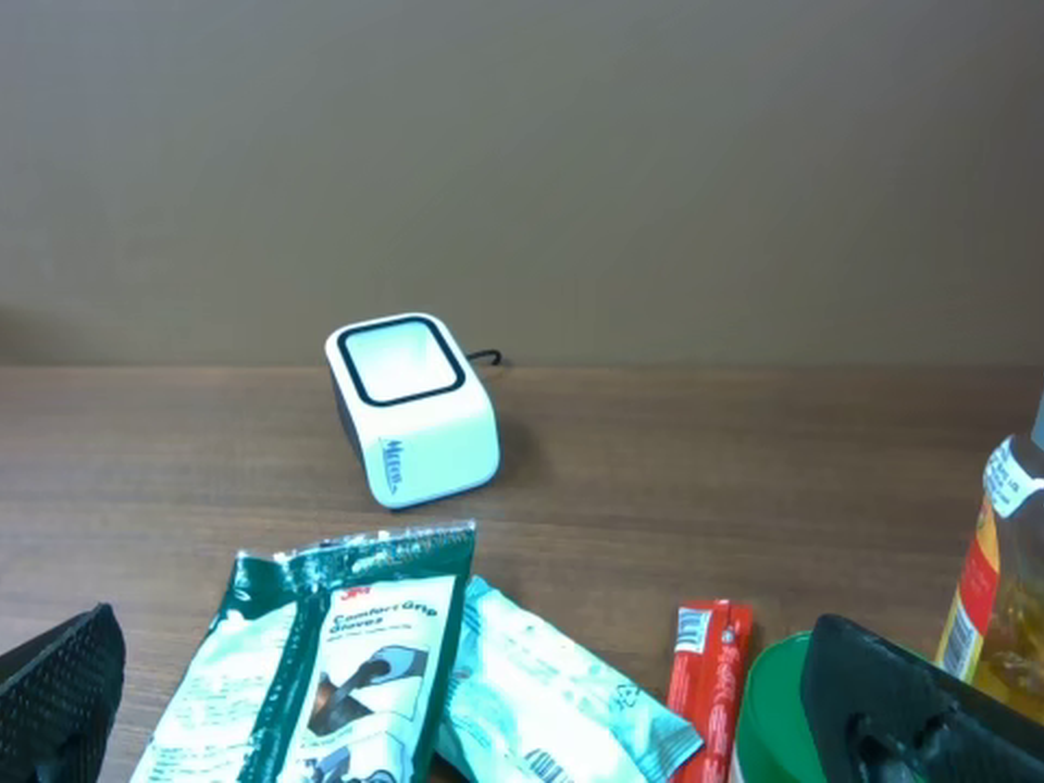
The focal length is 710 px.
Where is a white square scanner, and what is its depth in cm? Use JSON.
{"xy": [409, 390], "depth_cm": 45.5}
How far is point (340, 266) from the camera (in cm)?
63.4
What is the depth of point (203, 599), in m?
0.388
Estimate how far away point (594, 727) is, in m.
0.264
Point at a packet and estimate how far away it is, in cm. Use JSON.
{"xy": [307, 703], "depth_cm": 28.5}
